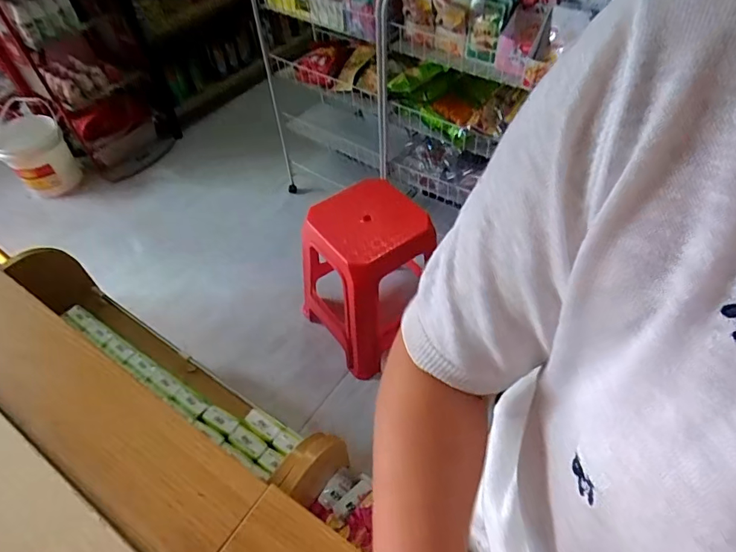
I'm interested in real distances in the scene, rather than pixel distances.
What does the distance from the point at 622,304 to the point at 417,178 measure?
1.45 meters

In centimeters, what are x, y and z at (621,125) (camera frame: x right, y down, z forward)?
(10.1, -6.0, 18.9)

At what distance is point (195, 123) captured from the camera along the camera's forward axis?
8.052 feet

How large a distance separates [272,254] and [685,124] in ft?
5.87

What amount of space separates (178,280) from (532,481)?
1770 millimetres

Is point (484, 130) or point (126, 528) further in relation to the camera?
point (484, 130)

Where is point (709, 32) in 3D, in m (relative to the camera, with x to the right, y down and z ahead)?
(0.120, -0.086, 0.167)

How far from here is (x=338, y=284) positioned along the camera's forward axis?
168.2cm

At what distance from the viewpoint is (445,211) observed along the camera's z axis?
1.83 m

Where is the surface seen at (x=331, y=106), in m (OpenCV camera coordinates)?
(-0.149, -0.692, 1.930)

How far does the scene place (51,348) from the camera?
60.9cm

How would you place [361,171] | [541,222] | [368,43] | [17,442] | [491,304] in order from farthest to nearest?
[361,171]
[368,43]
[17,442]
[491,304]
[541,222]

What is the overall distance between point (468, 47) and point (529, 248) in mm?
1171

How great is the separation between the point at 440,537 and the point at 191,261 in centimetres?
175.3

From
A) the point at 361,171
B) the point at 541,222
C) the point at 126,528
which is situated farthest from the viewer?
the point at 361,171

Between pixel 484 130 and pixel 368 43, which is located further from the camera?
pixel 368 43

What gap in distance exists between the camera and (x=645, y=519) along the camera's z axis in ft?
0.67

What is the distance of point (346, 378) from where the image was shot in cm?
149.4

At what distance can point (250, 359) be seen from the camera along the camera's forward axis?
168.7 cm

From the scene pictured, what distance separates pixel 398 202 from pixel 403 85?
1.221ft

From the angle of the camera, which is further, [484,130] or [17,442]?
[484,130]

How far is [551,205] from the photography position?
0.723ft

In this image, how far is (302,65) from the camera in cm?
161.6
